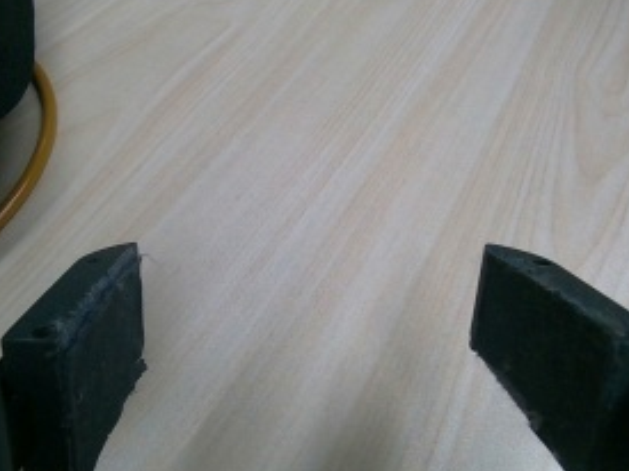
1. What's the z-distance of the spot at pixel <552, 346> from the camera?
7.8 cm, roughly.
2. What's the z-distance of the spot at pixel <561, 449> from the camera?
7.7 cm, roughly.
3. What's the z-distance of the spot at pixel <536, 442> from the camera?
13.0 cm, roughly.
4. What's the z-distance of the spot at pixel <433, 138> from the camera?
19.2 cm, roughly.
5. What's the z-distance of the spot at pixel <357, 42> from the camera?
22.4 cm, roughly.
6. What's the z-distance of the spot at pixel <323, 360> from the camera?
13.9 cm, roughly.
